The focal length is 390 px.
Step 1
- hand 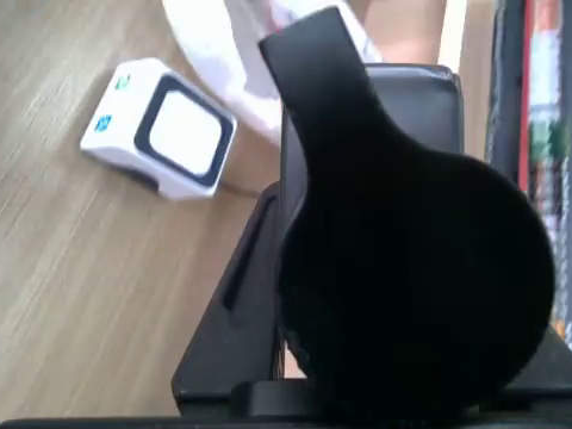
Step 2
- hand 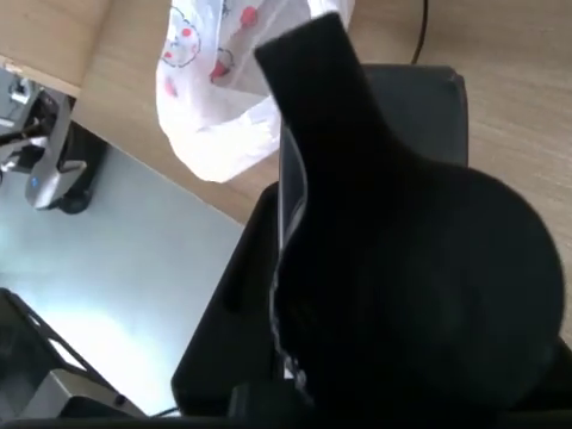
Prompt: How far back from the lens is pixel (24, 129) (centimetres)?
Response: 193.2

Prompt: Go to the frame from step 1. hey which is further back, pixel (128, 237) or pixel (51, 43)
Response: pixel (128, 237)

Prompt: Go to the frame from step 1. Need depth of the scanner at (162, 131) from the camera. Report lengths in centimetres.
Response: 34.6

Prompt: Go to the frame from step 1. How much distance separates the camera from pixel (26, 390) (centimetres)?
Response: 31.3

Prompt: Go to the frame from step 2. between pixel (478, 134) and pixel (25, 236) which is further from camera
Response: pixel (25, 236)

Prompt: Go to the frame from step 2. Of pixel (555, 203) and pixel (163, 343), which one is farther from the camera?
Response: pixel (163, 343)

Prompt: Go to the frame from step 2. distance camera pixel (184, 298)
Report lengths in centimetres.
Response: 154.9

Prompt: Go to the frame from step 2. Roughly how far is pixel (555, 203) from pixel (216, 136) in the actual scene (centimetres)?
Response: 32.7

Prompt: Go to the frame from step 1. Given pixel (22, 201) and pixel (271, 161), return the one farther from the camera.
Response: pixel (271, 161)

